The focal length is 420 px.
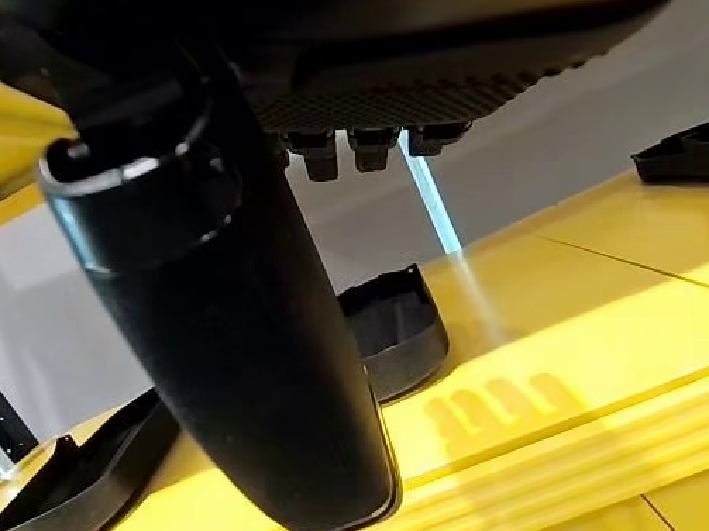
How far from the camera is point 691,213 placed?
0.386 meters

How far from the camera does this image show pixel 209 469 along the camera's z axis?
0.337 meters

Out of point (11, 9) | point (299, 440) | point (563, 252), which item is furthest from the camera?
point (563, 252)

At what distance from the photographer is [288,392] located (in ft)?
0.204

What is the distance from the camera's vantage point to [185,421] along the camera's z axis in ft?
0.214

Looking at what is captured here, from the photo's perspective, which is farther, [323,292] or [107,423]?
[107,423]

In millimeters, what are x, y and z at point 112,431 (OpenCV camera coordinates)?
(-292, 199, 487)

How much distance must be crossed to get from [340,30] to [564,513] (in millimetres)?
249

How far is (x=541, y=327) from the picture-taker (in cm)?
31.8

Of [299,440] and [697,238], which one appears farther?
[697,238]

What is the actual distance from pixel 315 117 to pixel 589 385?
0.232 metres

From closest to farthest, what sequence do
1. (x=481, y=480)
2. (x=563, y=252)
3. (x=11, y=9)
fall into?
(x=11, y=9) → (x=481, y=480) → (x=563, y=252)

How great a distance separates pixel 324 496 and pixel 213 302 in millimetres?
45

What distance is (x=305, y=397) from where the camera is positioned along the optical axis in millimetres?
64

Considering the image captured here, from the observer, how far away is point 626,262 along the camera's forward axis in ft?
1.162

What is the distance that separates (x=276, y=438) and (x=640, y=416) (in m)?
0.212

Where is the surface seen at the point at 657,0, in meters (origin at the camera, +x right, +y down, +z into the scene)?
(0.036, -0.032, 0.054)

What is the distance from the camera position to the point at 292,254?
6.0 centimetres

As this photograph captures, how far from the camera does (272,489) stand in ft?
0.238

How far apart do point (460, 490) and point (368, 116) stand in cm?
20.7

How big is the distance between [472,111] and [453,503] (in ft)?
0.682

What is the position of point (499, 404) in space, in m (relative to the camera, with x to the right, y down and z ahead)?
(0.086, 0.083, 0.256)

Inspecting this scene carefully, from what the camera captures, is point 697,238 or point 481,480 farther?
point 697,238
